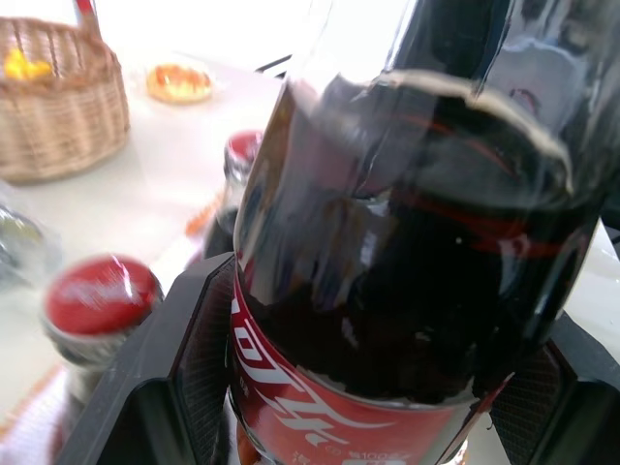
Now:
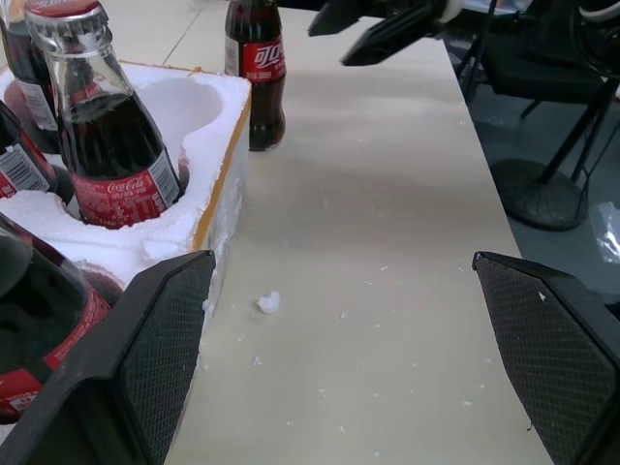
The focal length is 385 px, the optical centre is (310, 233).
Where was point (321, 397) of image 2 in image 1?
out of view
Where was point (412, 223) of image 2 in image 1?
hidden
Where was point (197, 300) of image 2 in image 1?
on the gripper
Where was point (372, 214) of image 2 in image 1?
hidden
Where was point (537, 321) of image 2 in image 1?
on the gripper
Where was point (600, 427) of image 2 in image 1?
on the gripper
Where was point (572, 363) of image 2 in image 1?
on the gripper
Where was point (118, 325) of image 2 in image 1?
on the gripper
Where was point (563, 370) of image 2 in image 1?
on the gripper
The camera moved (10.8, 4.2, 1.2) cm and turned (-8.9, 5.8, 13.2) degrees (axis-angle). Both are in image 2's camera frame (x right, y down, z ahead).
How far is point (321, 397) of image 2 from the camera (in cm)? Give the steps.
In image 1: out of view, so can't triangulate
Depth: about 22.6 cm
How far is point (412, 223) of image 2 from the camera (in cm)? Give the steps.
In image 1: hidden, so can't triangulate
Depth: about 32.6 cm
